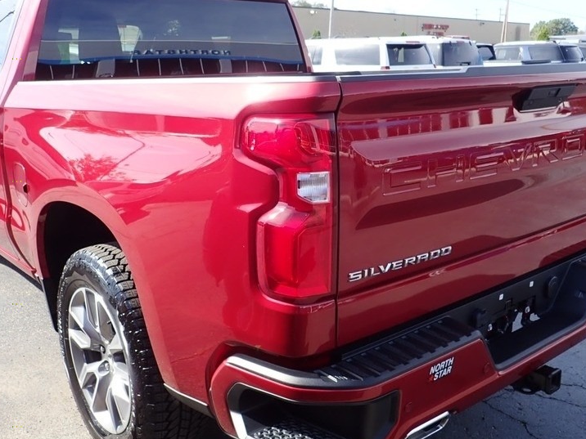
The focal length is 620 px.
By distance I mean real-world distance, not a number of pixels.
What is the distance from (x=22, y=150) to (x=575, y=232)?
8.25ft

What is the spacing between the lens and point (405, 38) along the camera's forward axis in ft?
50.2

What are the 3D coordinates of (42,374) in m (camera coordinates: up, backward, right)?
(-0.86, -3.43, -1.40)

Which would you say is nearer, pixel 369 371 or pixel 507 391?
pixel 369 371

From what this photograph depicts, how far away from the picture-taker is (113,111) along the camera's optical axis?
7.32 feet

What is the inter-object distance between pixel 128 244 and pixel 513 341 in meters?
1.52

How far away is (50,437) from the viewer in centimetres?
287

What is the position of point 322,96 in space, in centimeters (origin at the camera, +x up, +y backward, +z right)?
(33, -168, 8)

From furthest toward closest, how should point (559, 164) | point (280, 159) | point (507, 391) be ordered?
point (507, 391)
point (559, 164)
point (280, 159)

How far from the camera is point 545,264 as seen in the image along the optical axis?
2647 millimetres

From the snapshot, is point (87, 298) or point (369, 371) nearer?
point (369, 371)

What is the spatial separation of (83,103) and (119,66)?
1.09 m

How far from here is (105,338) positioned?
2.58m

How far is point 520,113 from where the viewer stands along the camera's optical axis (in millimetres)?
2248

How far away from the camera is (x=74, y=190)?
2.47m

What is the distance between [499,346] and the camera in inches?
95.4

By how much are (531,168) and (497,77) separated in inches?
16.4

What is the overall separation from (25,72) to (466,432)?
2.76 m

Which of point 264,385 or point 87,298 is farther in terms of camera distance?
point 87,298

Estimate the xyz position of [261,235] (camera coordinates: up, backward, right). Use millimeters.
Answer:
(-43, -1752, -89)

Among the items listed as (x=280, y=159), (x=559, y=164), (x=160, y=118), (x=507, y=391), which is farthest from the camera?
(x=507, y=391)

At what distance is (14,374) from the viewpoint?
341 cm

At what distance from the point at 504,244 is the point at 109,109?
1557 millimetres
